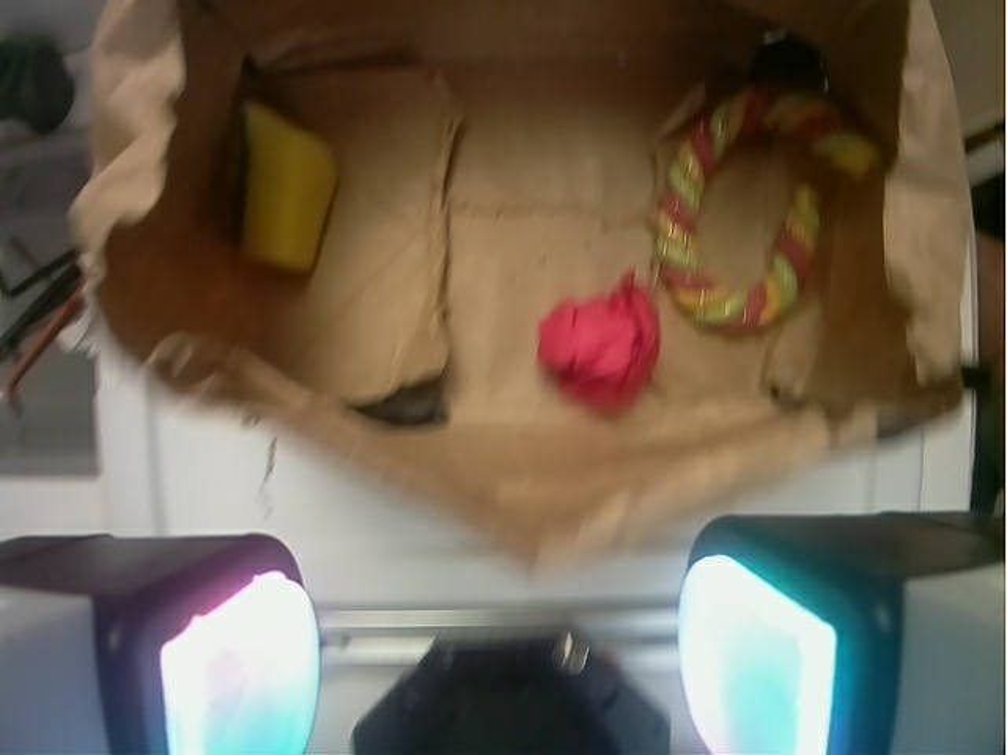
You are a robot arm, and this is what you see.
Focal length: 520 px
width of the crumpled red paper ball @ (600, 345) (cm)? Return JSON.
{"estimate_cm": 4.9}
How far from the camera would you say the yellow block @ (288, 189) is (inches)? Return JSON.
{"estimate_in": 8.7}
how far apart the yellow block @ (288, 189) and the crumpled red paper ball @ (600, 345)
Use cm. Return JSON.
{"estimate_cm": 15.0}
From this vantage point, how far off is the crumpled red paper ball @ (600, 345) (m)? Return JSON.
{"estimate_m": 0.214}
